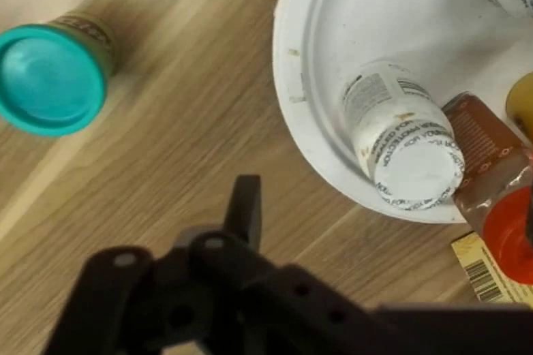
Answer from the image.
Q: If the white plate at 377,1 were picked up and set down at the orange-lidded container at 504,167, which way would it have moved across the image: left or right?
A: right
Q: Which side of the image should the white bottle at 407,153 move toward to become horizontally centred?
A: left
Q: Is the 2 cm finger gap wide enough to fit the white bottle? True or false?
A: false
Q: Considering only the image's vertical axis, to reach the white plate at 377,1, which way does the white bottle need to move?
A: up
